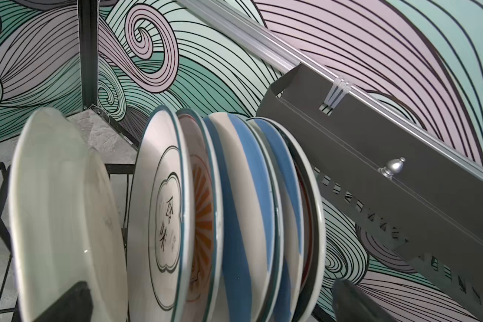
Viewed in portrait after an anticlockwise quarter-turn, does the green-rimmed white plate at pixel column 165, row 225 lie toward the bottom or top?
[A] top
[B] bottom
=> [B]
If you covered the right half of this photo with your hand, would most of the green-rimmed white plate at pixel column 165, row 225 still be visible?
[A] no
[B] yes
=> [B]
